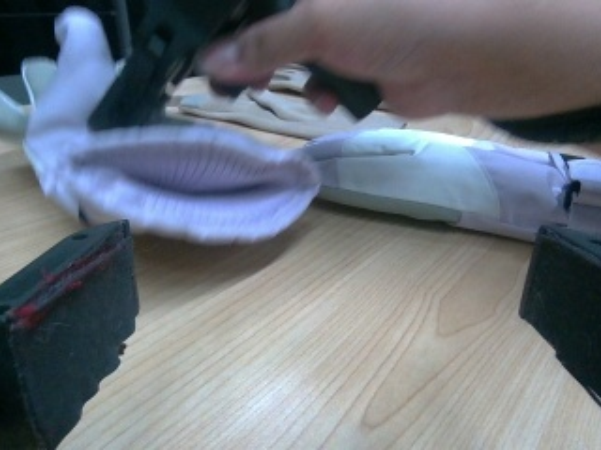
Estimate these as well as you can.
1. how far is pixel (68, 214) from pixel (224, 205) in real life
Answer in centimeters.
12.1 centimeters.
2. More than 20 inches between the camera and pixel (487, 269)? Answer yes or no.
No.
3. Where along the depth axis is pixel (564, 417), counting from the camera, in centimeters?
14.9 centimeters.
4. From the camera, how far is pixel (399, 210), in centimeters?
25.1 centimeters.
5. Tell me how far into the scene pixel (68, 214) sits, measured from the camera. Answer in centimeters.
24.7 centimeters.
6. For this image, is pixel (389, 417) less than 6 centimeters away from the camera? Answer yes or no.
No.
